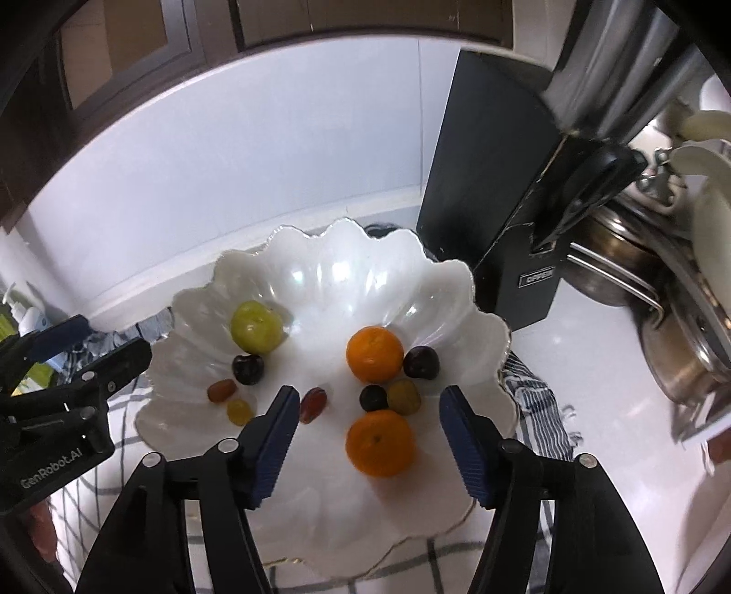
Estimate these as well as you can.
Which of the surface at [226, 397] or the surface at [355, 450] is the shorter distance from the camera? surface at [355, 450]
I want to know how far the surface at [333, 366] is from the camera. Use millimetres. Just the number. 238
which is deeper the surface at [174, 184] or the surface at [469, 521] surface at [174, 184]
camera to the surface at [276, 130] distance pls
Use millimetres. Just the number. 221
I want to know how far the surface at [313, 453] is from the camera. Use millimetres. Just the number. 194
